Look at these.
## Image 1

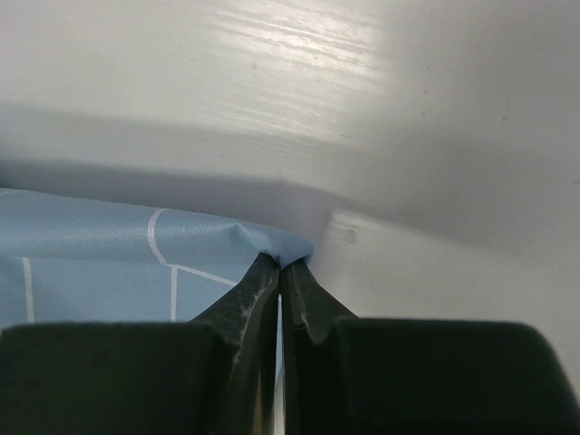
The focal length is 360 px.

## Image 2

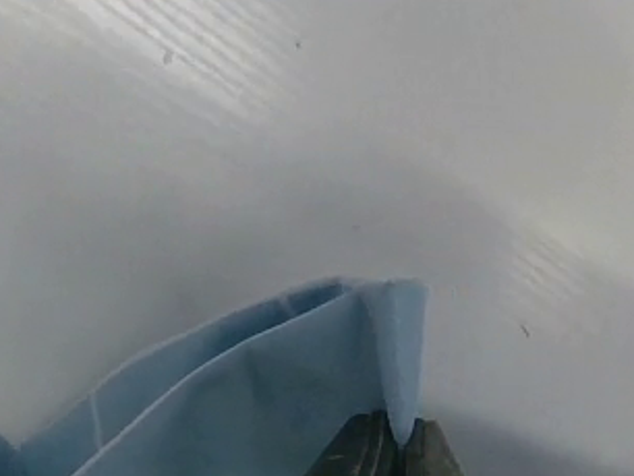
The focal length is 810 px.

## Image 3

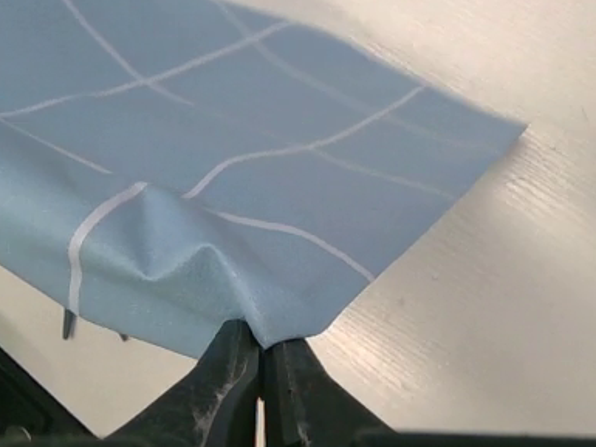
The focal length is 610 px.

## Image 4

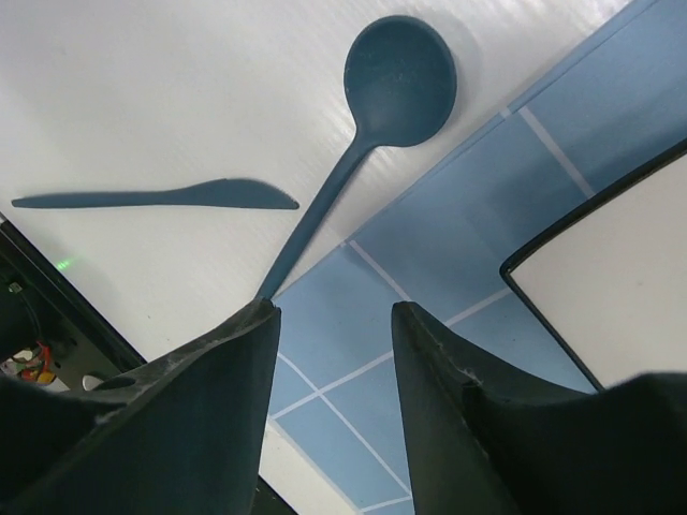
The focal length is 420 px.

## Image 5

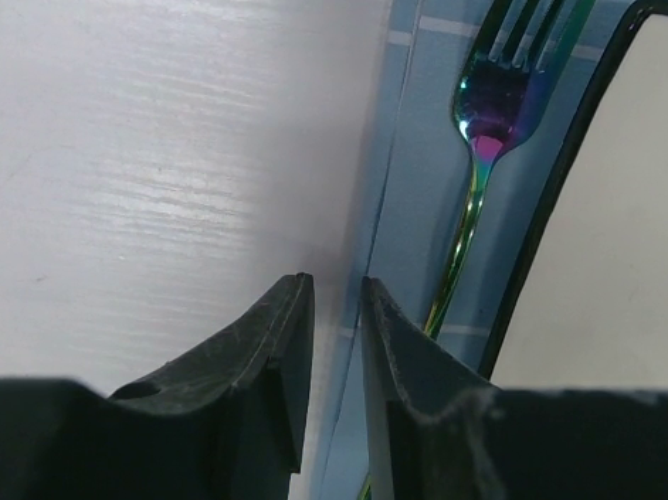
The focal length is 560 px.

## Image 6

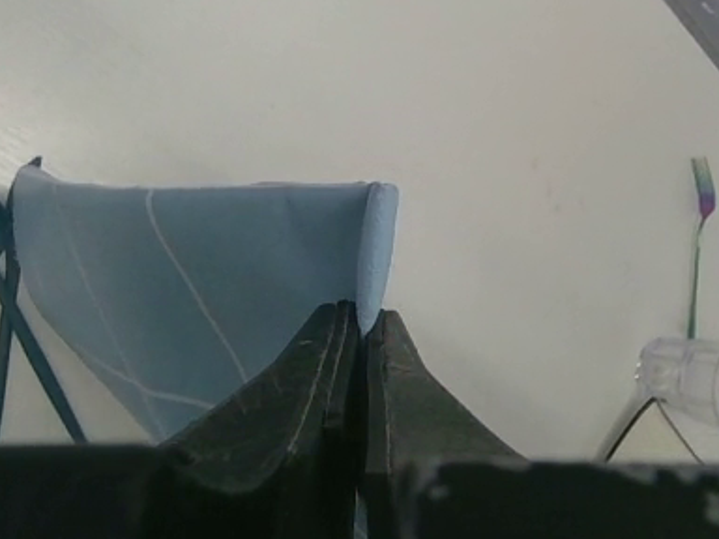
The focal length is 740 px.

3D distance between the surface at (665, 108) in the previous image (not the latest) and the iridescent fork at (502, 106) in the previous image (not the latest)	0.040 meters
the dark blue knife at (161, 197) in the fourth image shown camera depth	0.214 meters
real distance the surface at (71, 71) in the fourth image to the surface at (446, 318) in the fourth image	0.212 meters
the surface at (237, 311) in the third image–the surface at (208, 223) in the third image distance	0.024 meters
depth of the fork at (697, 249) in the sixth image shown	0.749 meters
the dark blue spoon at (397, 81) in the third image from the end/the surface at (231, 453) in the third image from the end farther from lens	the dark blue spoon at (397, 81) in the third image from the end
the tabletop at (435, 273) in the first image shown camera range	0.179 meters
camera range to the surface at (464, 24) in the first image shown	0.135 meters
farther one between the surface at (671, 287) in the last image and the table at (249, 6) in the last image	the surface at (671, 287) in the last image
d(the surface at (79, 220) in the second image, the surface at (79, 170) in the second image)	0.017 meters
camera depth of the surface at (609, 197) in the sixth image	0.678 meters
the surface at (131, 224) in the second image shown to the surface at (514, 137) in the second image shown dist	0.150 meters
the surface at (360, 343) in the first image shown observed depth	0.032 meters
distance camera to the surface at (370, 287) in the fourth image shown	0.190 meters
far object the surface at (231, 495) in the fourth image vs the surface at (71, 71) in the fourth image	the surface at (71, 71) in the fourth image
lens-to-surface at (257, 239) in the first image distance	0.145 meters
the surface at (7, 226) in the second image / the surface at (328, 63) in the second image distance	0.122 meters
